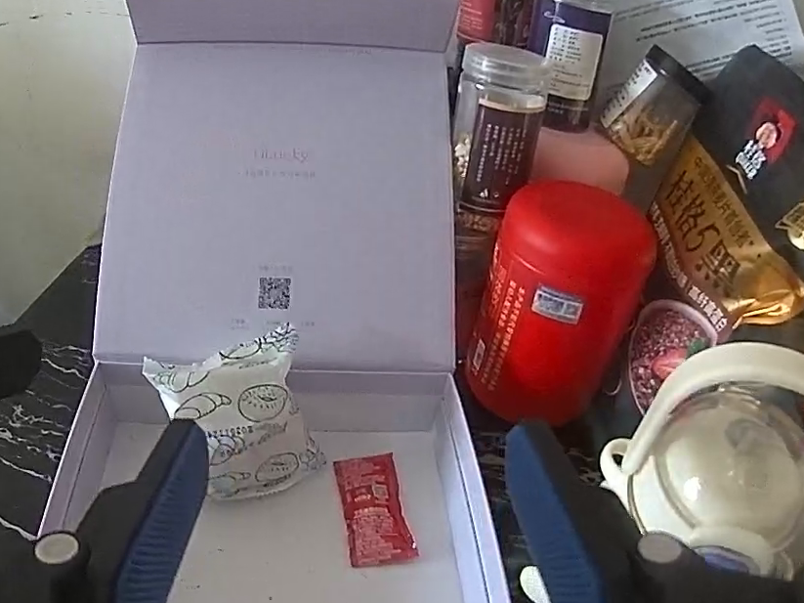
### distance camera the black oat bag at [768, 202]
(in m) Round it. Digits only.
0.29

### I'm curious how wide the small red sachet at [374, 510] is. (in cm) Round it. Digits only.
4

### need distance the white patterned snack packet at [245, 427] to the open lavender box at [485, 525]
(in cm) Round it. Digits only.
14

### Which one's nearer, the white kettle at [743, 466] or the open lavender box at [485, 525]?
white kettle

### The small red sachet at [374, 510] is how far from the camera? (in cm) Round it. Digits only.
33

